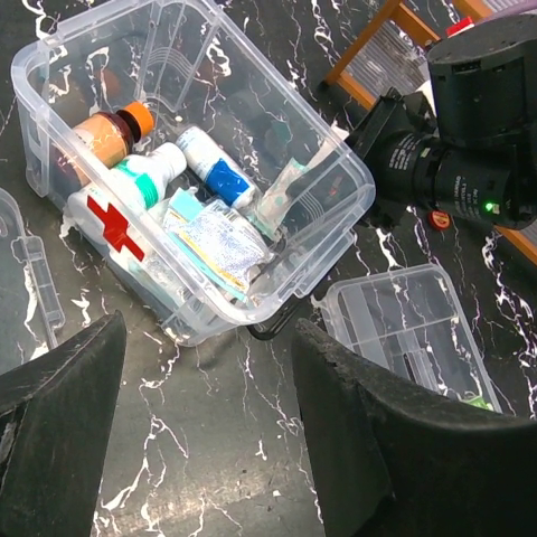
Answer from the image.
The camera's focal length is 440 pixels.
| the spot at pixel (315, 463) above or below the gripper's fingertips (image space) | below |
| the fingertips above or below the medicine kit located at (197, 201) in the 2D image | below |
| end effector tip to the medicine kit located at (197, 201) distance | 24.1 centimetres |
